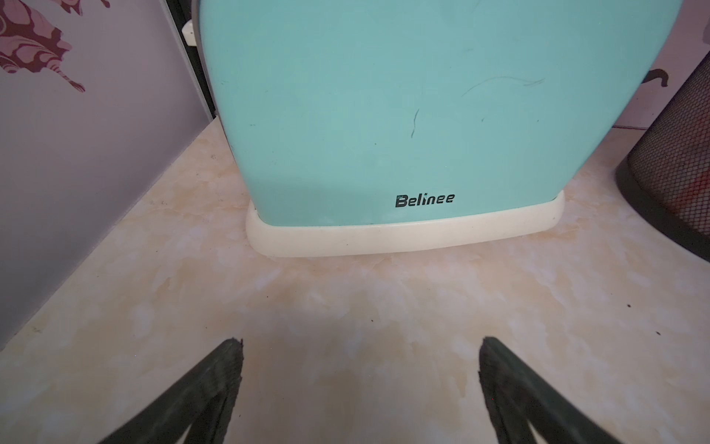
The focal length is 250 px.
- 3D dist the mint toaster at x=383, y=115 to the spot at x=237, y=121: 3.0 inches
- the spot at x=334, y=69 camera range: 4.5 inches
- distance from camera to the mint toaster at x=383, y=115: 5.2 inches
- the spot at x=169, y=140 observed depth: 13.8 inches
